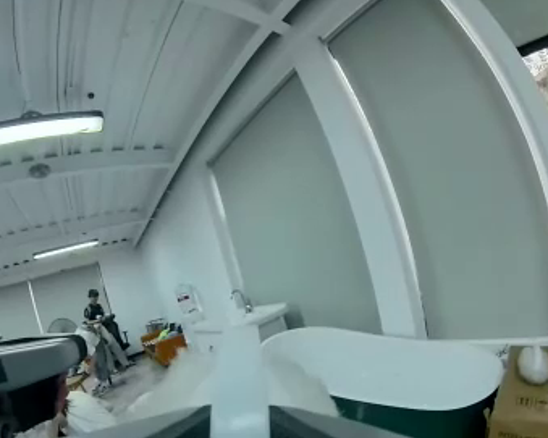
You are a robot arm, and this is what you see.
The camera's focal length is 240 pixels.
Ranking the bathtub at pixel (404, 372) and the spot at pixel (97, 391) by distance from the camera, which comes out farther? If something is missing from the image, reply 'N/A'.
the spot at pixel (97, 391)
